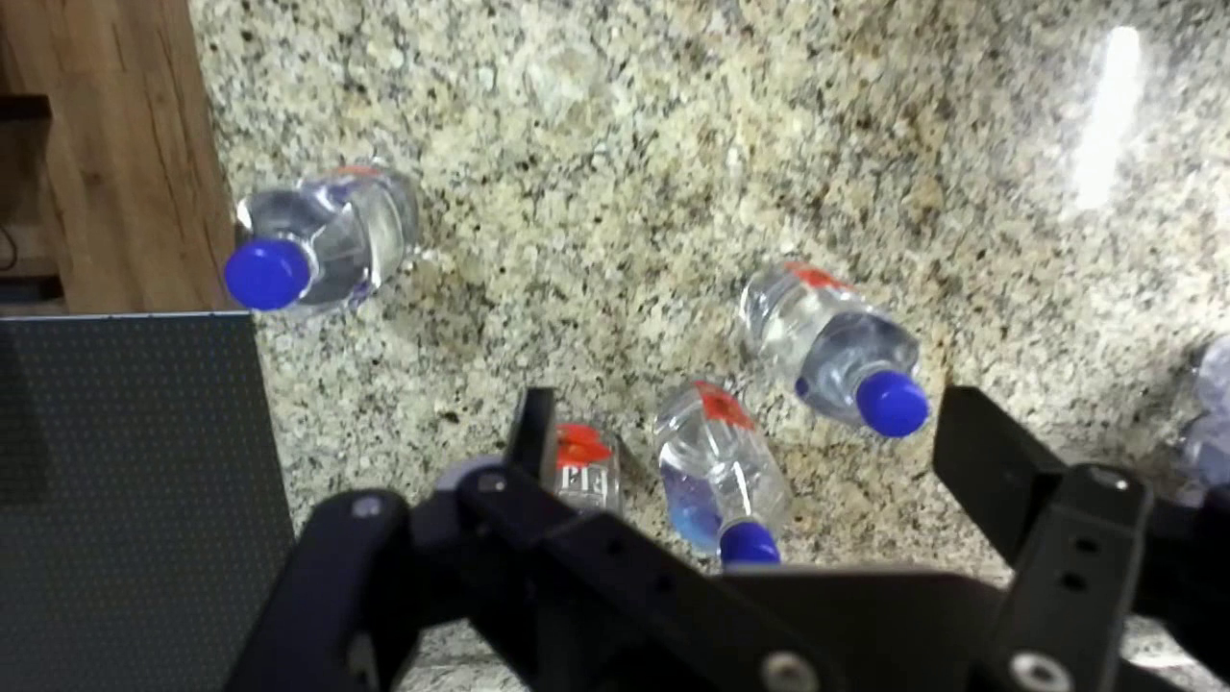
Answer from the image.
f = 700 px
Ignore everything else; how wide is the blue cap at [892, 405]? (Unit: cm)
3.1 cm
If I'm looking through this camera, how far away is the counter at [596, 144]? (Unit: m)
0.463 m
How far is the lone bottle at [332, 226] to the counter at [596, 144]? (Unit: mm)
194 mm
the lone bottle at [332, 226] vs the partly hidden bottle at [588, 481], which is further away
The partly hidden bottle
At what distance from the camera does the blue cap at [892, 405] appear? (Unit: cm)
33.7 cm
